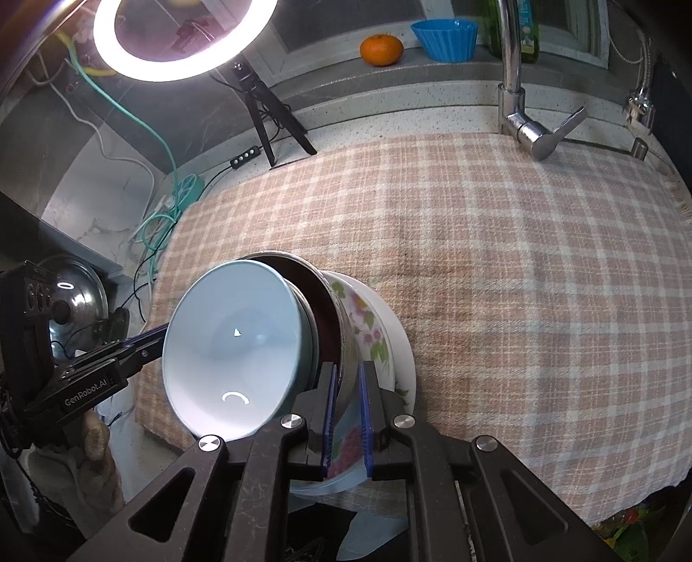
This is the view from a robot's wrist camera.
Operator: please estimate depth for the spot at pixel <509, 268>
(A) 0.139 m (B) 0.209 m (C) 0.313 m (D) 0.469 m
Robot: (B)
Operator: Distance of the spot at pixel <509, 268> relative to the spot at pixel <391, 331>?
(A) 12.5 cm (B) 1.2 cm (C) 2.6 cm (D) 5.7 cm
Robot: (A)
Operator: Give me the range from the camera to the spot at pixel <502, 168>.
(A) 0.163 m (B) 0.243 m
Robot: (B)
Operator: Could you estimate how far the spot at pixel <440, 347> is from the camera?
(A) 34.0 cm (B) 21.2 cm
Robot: (B)
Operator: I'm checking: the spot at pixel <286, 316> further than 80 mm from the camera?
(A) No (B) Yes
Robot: (B)
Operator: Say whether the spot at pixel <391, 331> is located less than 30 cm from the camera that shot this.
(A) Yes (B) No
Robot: (A)
